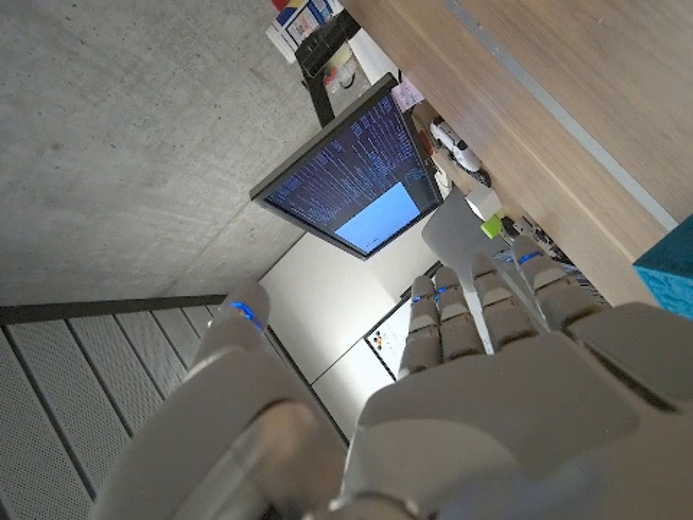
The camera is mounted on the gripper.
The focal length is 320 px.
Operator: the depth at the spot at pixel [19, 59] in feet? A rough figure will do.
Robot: Around 3ft.
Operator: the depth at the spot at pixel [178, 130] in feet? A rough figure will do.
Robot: Around 4ft.
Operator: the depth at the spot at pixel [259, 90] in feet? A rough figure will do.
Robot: Around 5ft.
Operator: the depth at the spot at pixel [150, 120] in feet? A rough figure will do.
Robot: Around 4ft.
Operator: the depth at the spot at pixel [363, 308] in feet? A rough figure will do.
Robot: Around 8ft.
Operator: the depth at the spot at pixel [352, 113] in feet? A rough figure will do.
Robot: Around 2ft.
